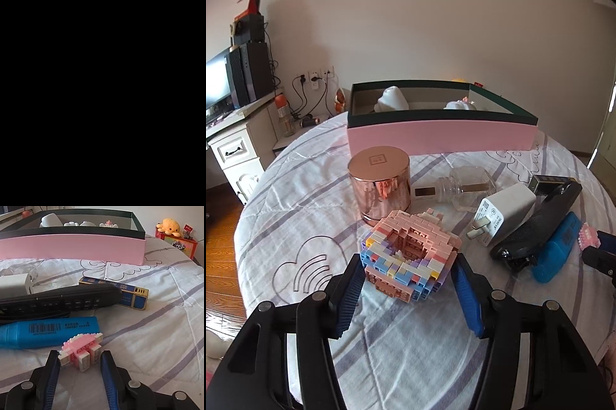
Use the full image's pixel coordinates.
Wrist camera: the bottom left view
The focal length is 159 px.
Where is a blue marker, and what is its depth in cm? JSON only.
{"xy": [43, 336], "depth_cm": 13.4}
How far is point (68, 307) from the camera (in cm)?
14.8
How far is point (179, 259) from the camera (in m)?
0.26
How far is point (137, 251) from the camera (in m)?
0.23
